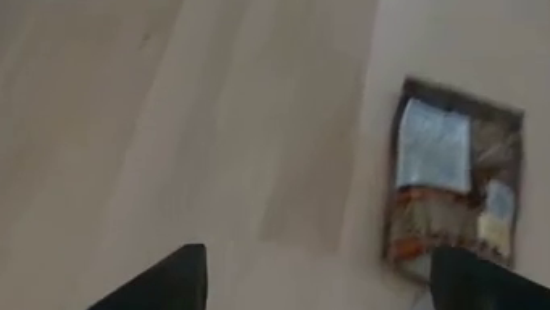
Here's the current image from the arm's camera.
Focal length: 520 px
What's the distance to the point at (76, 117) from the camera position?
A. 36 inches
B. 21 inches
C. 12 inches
C. 12 inches
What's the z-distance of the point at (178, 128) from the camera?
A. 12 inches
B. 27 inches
A. 12 inches
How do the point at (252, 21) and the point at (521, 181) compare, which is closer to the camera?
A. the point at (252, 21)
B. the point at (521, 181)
B. the point at (521, 181)
